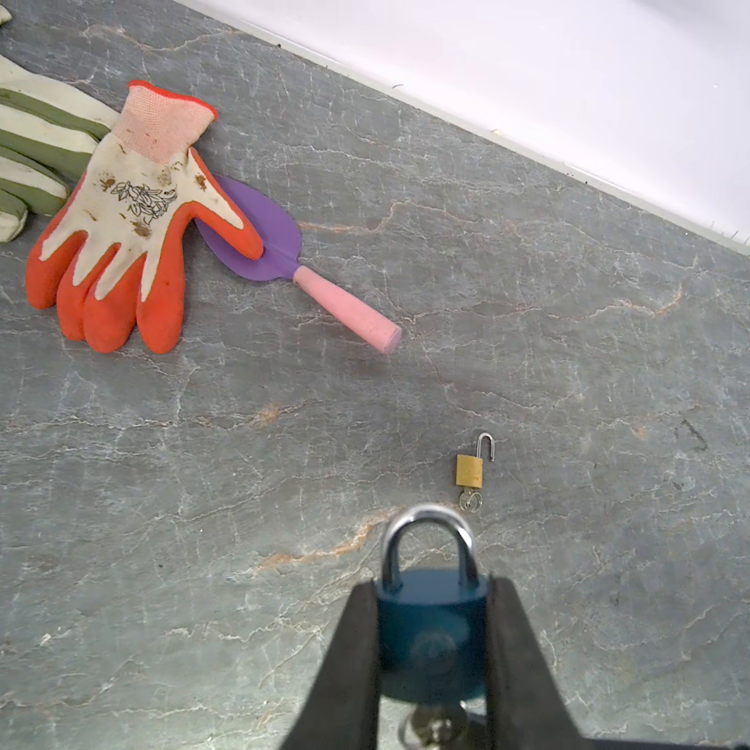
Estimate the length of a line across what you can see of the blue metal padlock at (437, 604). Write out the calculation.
Actual span ≈ 2.1 cm
Edge pixels: (378, 604), (485, 604)
Span in the image = 485 − 378 = 107 px
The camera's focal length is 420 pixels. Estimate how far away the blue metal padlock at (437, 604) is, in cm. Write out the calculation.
Depth = focal length × actual span ÷ span in the image = 420 × 2.1 ÷ 107 = 8.2 cm
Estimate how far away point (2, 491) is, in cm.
26.2
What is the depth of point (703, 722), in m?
0.381
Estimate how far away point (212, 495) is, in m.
0.300
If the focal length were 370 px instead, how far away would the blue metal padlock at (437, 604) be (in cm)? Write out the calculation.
Depth = focal length × actual span ÷ span in the image = 370 × 2.1 ÷ 107 = 7.3 cm
